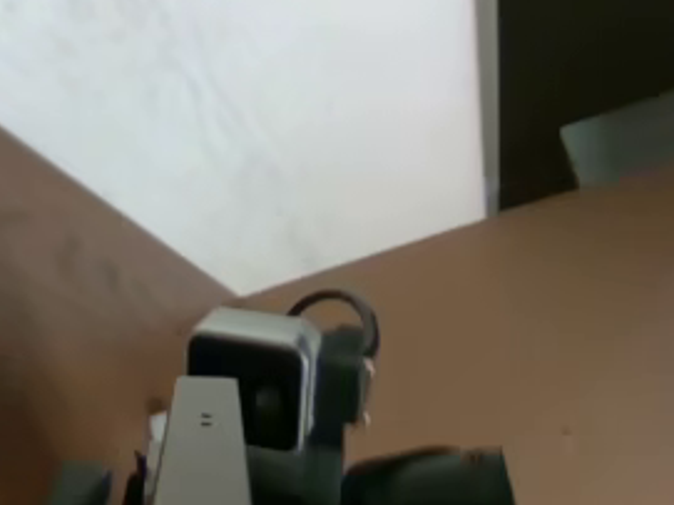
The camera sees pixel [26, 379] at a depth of 51cm.
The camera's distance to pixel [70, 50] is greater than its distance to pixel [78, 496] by 28cm.
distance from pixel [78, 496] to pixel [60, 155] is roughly 45cm
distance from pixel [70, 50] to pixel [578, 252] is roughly 76cm
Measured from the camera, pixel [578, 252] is 110cm away.
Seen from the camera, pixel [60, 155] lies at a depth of 65cm.
